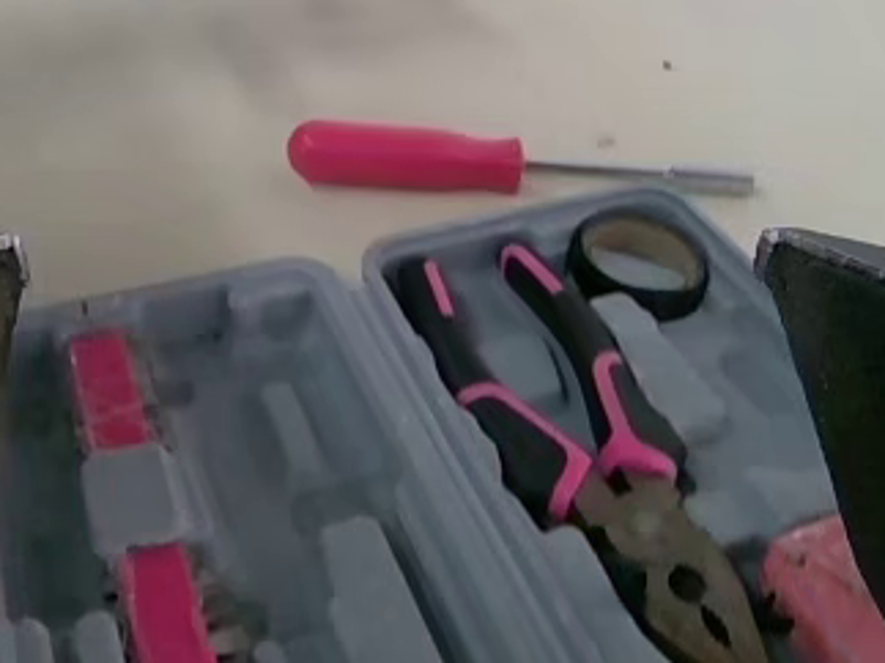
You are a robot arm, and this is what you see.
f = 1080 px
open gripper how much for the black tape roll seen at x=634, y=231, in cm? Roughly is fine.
Something like 4 cm.

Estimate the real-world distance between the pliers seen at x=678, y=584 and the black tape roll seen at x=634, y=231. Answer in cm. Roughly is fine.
About 12 cm, straight-line.

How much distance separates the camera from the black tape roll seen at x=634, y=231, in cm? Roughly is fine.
Roughly 34 cm from the viewpoint.

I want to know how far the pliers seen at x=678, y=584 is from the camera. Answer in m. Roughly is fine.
Estimated at 0.25 m.

